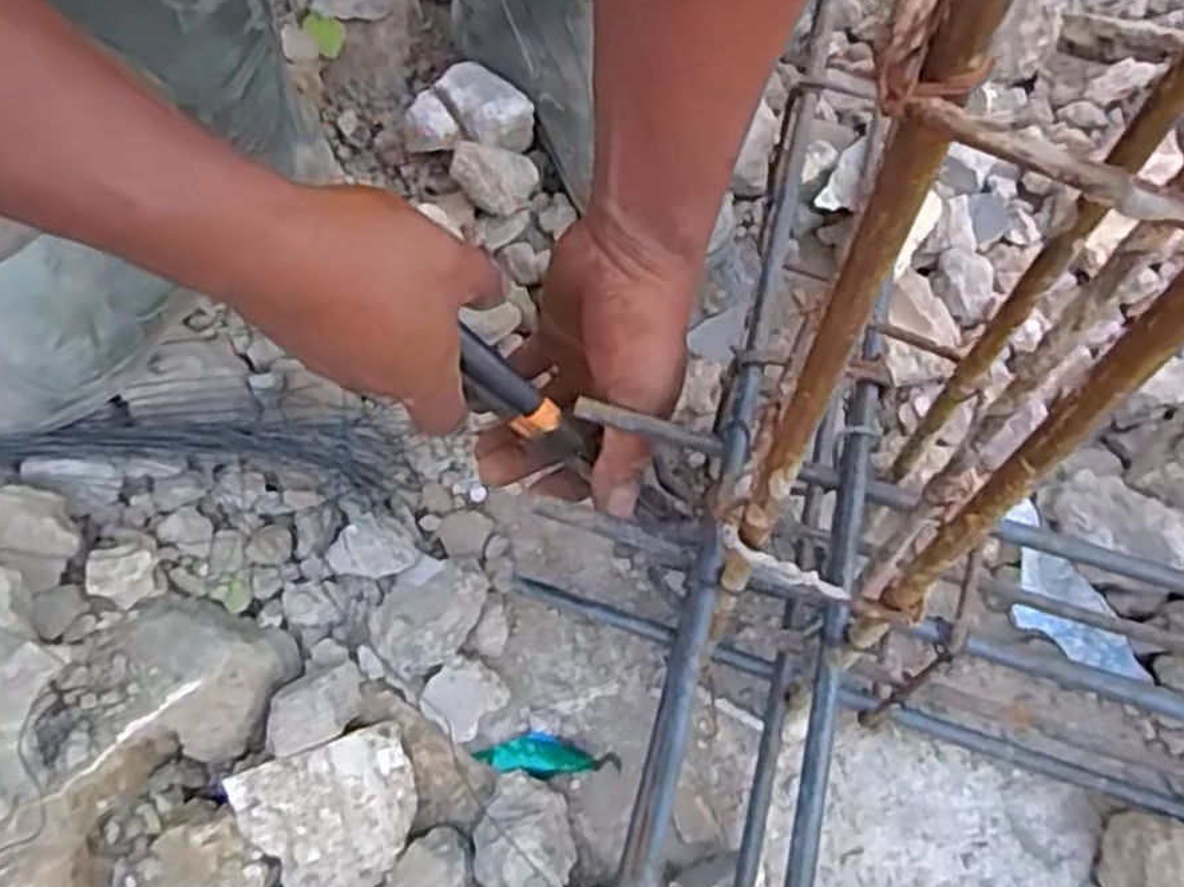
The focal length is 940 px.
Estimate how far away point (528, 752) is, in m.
0.471
